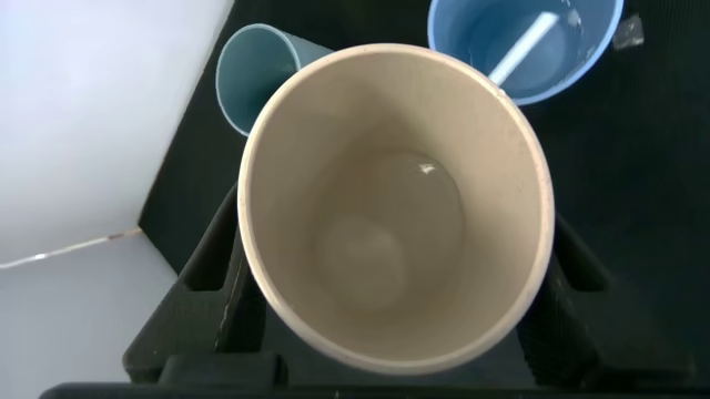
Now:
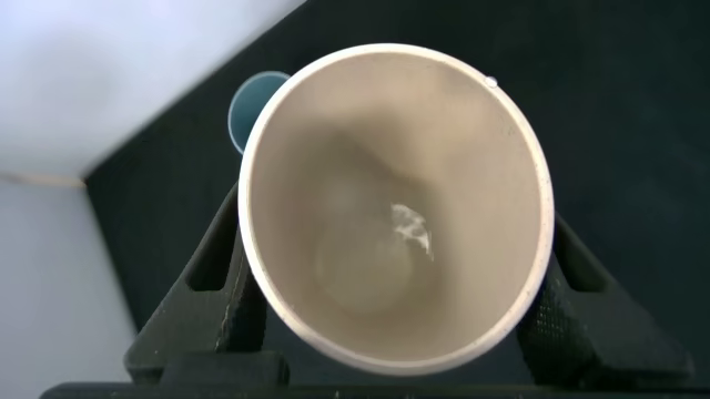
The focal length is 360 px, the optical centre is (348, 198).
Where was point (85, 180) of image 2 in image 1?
[139, 223]
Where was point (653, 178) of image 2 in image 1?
out of view
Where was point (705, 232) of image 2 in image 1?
out of view
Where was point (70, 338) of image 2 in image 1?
hidden
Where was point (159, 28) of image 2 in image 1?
[125, 43]
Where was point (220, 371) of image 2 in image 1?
on the gripper
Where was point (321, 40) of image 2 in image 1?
out of view
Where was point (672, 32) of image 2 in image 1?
out of view
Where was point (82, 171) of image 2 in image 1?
[133, 217]
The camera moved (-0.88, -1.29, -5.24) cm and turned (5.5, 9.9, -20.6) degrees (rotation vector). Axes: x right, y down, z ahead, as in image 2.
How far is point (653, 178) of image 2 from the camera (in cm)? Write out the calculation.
In image 1: out of view, so can't triangulate
Depth ≈ 27.7 cm
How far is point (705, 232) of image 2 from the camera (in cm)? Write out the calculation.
In image 1: out of view, so can't triangulate
Depth ≈ 26.5 cm
